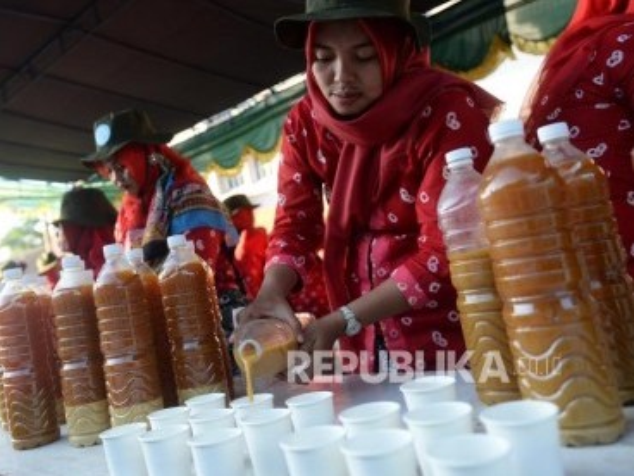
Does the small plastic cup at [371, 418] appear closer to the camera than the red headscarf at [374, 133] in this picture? Yes
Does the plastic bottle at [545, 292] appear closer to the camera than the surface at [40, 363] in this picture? Yes
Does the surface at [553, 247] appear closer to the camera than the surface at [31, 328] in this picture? Yes
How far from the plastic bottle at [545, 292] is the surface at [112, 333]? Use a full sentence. As the crow flies, the surface at [112, 333] to the plastic bottle at [545, 292] is 2 feet.
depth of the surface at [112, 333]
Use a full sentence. Relative to the camera, the surface at [112, 333] sits at a depth of 5 feet.
